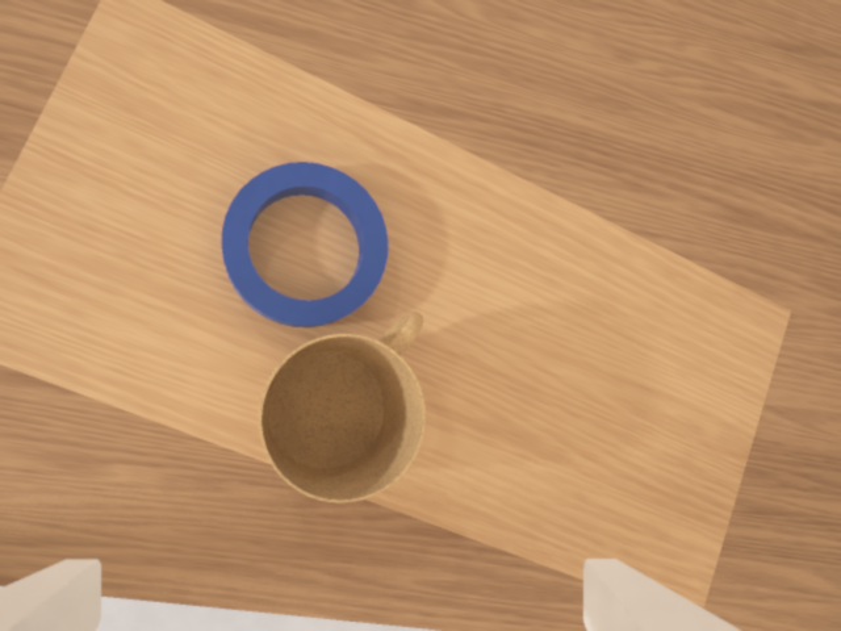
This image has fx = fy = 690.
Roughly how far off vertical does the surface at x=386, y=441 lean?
6°.

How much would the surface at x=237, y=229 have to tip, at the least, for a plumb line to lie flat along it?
90°.

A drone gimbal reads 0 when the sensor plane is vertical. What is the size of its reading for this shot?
75°.

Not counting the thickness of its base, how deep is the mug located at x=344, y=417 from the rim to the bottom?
8.9 cm.

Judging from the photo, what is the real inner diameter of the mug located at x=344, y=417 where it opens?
9.0 cm.

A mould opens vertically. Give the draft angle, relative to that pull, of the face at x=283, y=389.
90°.

